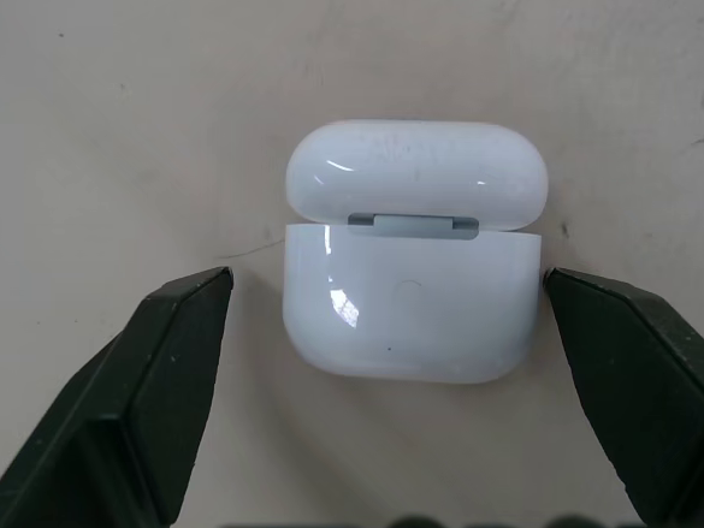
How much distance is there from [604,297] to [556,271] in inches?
0.68

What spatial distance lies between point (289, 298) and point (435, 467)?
4.6cm

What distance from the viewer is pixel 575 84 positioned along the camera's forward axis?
10.3 centimetres

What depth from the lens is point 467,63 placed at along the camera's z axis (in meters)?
0.105

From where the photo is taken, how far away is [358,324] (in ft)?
0.290

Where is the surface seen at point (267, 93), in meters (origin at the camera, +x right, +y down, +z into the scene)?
(-0.020, -0.040, 0.110)

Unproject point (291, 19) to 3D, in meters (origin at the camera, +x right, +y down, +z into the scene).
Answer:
(-0.014, -0.058, 0.110)

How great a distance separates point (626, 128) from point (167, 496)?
0.111 meters

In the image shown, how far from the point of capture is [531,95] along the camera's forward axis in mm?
103

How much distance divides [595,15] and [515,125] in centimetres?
3.1

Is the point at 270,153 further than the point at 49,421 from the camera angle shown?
Yes

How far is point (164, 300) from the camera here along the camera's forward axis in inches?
2.94

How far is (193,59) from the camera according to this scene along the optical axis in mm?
113

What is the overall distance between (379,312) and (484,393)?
3.0 cm

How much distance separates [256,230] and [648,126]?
0.289 feet

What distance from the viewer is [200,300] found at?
0.265ft

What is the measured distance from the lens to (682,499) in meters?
0.063

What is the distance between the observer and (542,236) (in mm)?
101

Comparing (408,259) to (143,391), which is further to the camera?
(408,259)

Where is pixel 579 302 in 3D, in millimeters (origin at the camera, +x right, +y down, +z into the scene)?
(40, 7, 83)

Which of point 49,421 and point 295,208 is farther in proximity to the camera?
point 295,208
